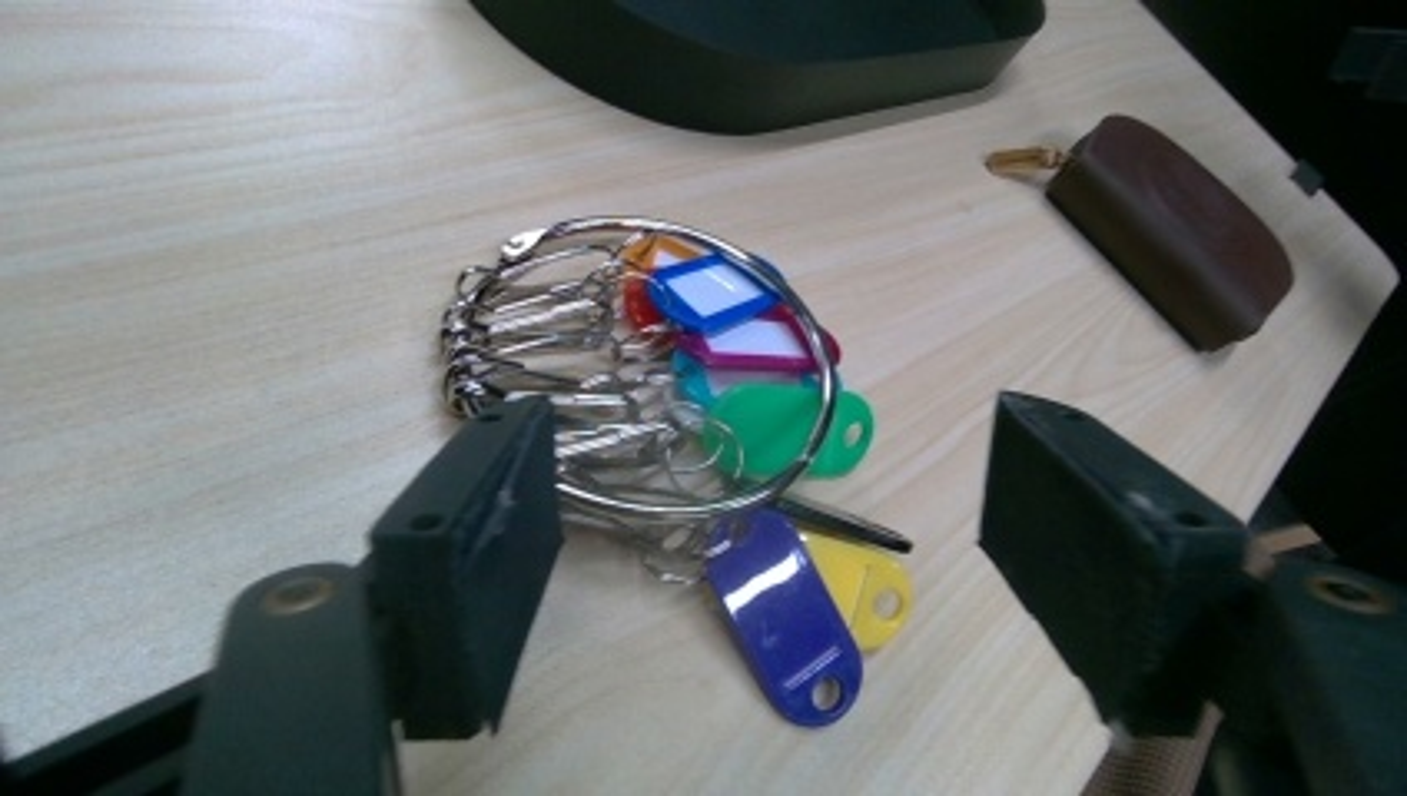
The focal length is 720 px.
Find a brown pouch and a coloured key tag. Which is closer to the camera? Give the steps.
Brown pouch: pixel (1139, 197), depth ~ 28.8 cm
Coloured key tag: pixel (794, 638), depth ~ 14.5 cm
Depths: 14.5 < 28.8
Closer to the camera: coloured key tag
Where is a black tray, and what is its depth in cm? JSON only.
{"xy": [715, 64], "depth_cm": 20.5}
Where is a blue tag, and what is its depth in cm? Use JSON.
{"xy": [705, 293], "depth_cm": 17.7}
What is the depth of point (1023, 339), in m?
0.25
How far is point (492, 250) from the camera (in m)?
0.17
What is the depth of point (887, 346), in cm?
21.7
